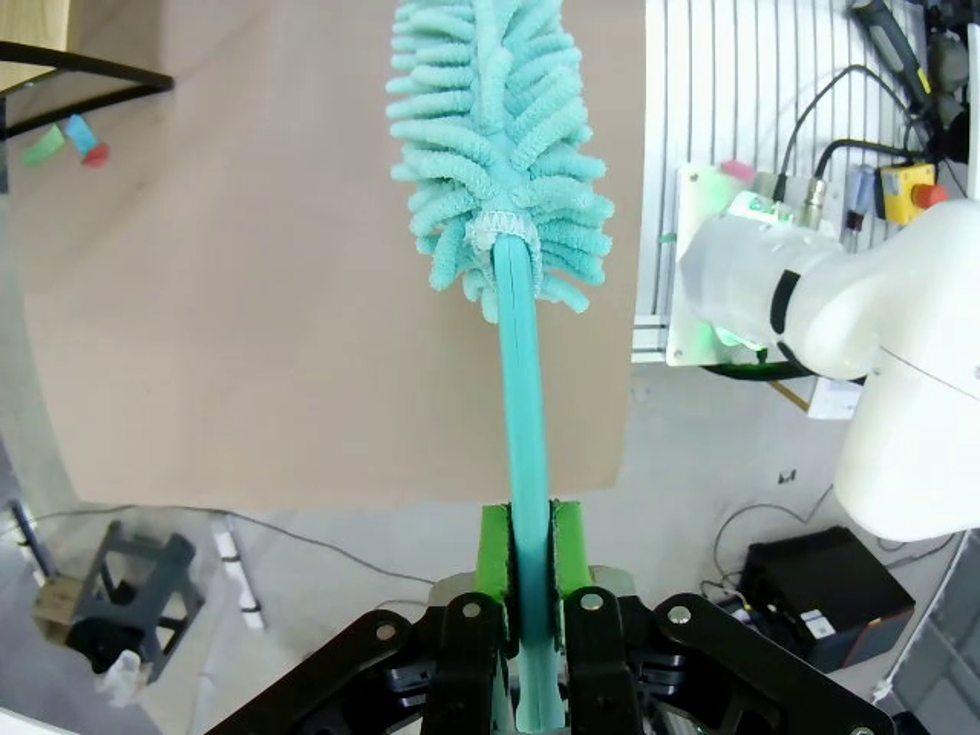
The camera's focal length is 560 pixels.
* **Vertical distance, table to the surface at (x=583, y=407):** 0.0cm
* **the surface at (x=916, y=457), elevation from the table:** 24.0cm
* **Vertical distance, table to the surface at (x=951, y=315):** 22.4cm
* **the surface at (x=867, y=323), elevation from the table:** 13.4cm
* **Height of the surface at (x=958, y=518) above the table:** 26.6cm
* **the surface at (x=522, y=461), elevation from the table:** 33.6cm
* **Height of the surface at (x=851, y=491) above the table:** 20.7cm
